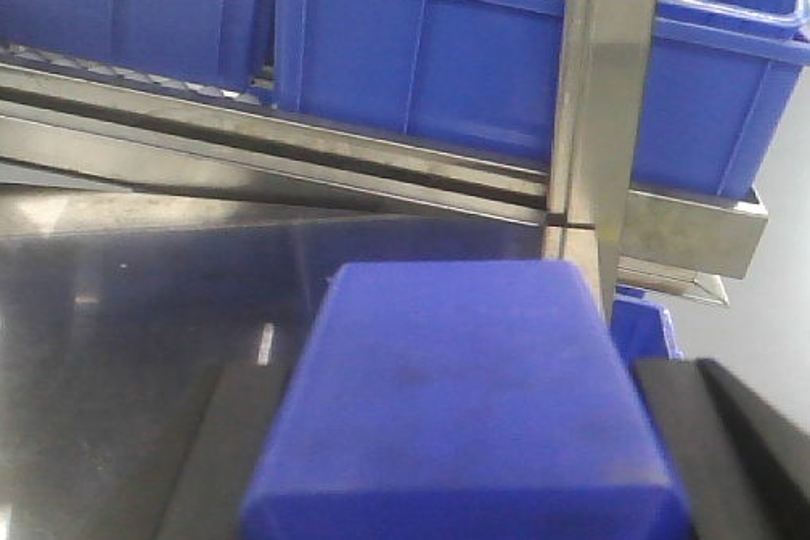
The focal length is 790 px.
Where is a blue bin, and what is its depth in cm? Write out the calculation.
Location: (462, 458)
Opposite edges: (269, 436), (654, 436)
Span in the image = 654 − 269 = 385 px
Real span ≈ 4.0 cm
Distance from the camera = focal length × real span / span in the image = 790 × 4.0 / 385 = 8.2 cm
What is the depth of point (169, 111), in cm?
70.6
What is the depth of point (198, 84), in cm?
76.8
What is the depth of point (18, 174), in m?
0.713
